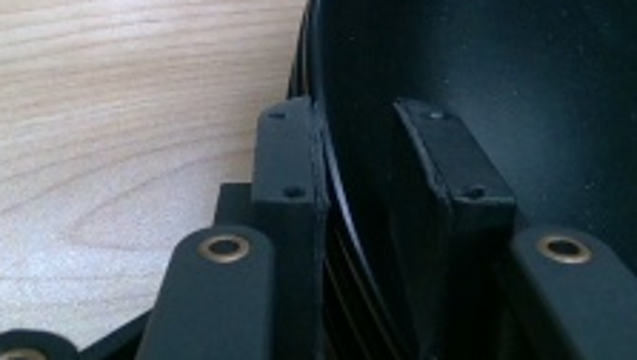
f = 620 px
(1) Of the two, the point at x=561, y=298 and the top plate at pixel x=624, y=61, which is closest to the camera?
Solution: the point at x=561, y=298
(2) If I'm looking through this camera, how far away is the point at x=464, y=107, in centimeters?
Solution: about 17.2 cm
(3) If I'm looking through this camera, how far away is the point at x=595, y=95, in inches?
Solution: about 7.4 in
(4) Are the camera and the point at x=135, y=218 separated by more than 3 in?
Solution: yes
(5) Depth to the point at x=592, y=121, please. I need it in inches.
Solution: about 7.2 in
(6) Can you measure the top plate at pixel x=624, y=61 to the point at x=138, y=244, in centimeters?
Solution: about 15.8 cm
